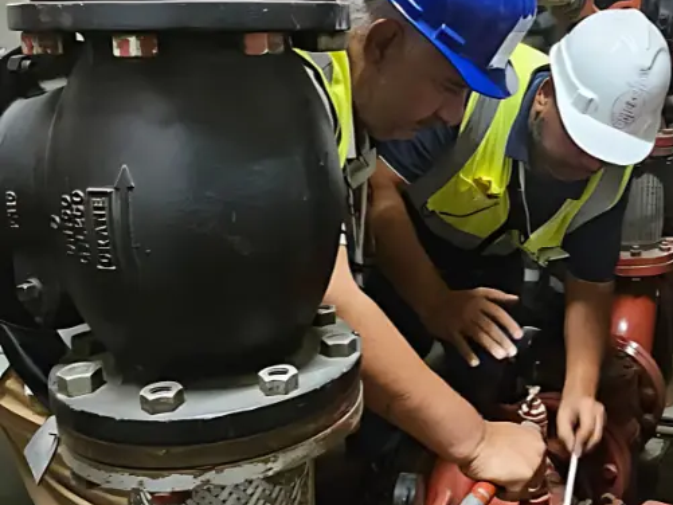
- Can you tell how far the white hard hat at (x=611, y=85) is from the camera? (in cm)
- From the viewpoint of this photo, the white hard hat at (x=611, y=85) is 185.8 centimeters away.
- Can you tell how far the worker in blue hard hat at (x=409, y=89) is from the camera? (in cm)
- From the viewpoint of this photo, the worker in blue hard hat at (x=409, y=89) is 152.4 centimeters away.
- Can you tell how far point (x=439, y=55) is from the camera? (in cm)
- From the viewpoint of this photo, point (x=439, y=55) is 148.6 centimeters away.
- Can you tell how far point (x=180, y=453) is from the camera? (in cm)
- From the viewpoint of this photo, point (x=180, y=453) is 91.3 centimeters away.
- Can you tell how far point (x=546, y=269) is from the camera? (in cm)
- From the viewpoint of this photo, point (x=546, y=269) is 210.4 centimeters away.
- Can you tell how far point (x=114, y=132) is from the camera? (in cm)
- From the viewpoint of this photo, point (x=114, y=132) is 90.1 centimeters away.
